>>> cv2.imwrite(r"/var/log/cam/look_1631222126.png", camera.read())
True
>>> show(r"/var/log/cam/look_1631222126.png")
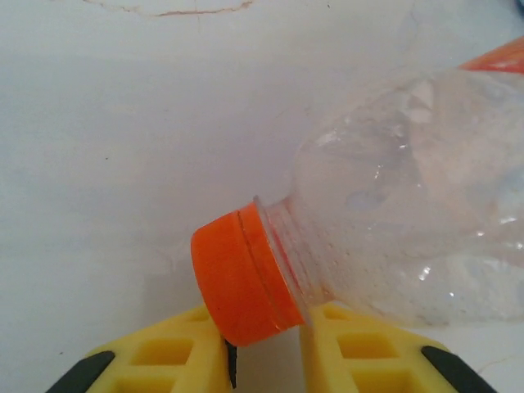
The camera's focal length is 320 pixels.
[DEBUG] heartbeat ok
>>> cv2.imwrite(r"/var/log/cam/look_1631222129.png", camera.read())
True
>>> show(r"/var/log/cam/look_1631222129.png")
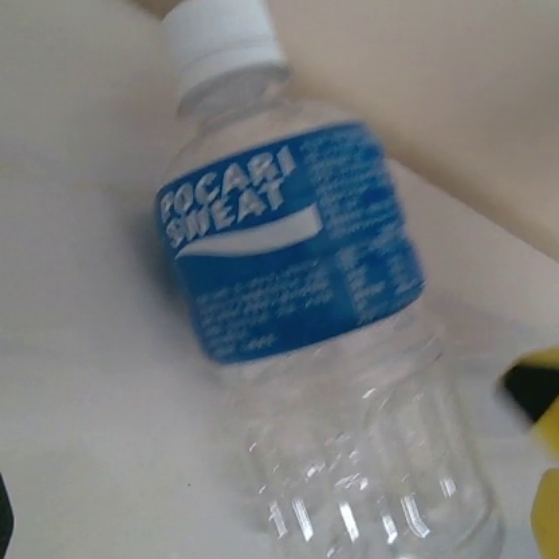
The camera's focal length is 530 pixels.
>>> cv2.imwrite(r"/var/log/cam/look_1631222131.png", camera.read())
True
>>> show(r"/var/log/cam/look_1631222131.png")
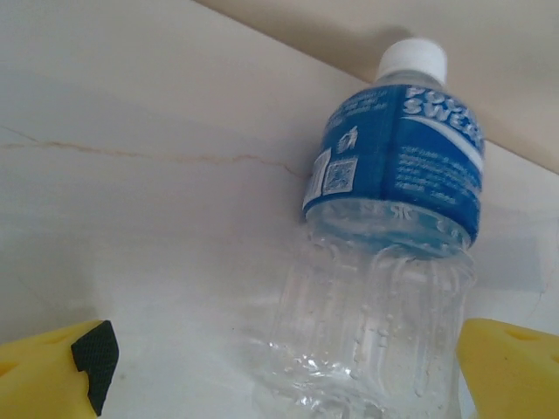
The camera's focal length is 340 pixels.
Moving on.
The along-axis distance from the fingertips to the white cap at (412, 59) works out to 9.4cm.
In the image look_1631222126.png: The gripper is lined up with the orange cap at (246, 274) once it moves 0.5cm to the left and 3.0cm up.
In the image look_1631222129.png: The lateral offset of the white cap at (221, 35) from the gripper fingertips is 1.2cm to the left.
